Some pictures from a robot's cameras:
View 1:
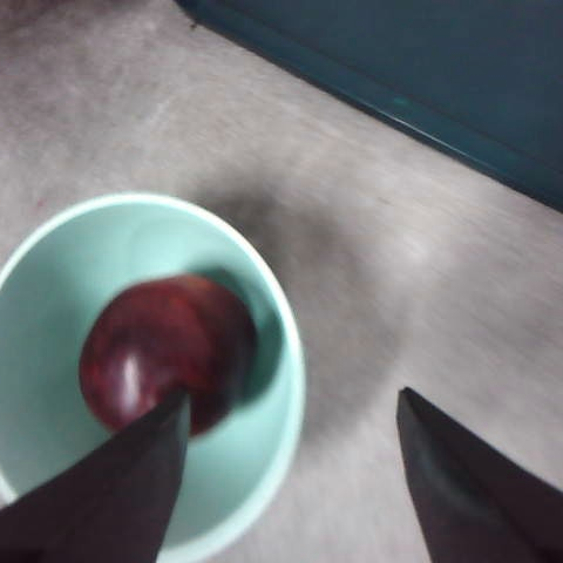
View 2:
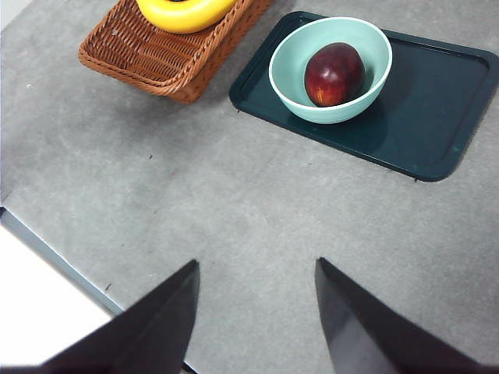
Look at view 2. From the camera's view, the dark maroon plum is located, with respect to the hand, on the right.
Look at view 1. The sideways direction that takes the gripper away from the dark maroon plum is right.
